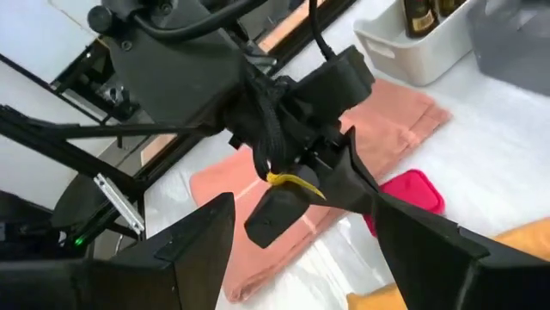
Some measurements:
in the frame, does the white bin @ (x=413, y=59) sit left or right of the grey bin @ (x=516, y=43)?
left
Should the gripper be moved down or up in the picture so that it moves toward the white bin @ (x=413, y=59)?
up
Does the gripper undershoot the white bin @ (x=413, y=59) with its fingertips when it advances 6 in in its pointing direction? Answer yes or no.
yes
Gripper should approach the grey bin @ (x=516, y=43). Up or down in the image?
up
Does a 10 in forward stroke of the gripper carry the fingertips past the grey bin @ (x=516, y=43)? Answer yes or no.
yes
